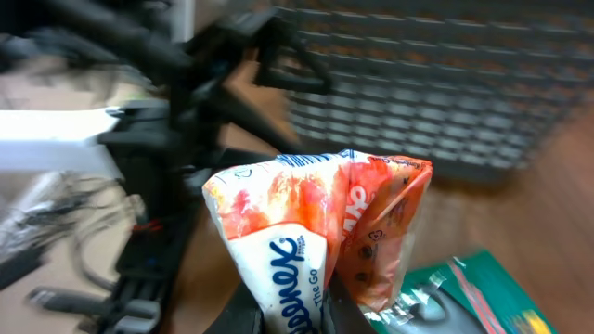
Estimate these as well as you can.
What's the camera depth reading for the surface at (485, 73) (centimeters)? 30.4 cm
The surface at (174, 195) further away than the surface at (291, 178)? Yes
What depth does the camera see the surface at (551, 301) at (centimeters)? 32.5 cm
Range to the surface at (461, 94) (centimeters)? 32.7 cm
I'm wondering how far the surface at (442, 55) is from the surface at (485, 73). Report lengths in centimeters. 5.0 cm
I'd like the distance from the camera to the surface at (442, 55). Report lengths in centimeters. 30.0 cm
Range to the surface at (522, 224) (centimeters)? 39.1 cm
